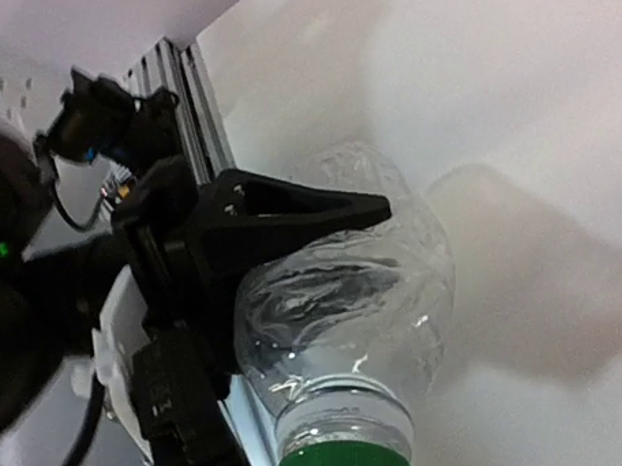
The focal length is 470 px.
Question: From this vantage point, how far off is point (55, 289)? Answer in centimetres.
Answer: 19.0 centimetres

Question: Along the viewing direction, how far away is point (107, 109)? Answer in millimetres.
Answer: 410 millimetres

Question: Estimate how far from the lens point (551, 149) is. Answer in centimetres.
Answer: 29.1 centimetres

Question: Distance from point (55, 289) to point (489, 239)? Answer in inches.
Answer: 10.2 inches

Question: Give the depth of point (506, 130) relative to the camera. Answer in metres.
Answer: 0.314 metres

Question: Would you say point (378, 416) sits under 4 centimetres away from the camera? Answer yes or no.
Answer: No

